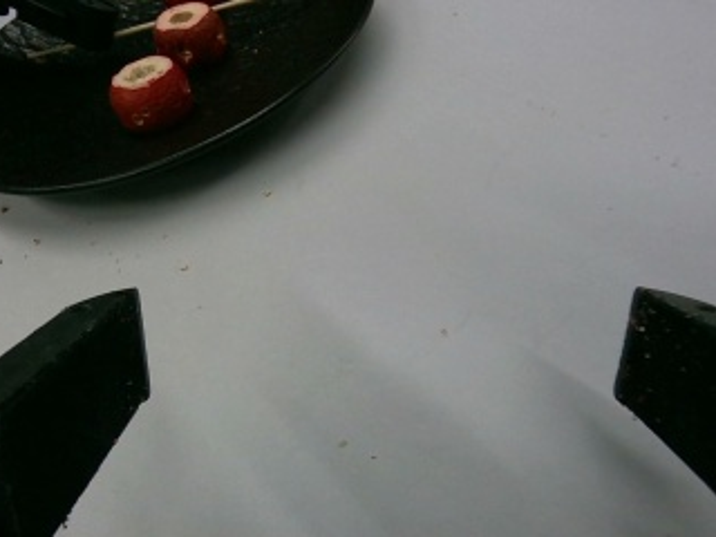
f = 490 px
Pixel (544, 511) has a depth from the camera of 10.2 centimeters.
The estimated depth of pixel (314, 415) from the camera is 12.2 centimeters.
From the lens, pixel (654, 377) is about 8.3 centimeters away.
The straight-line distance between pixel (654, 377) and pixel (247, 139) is 16.2 centimeters.
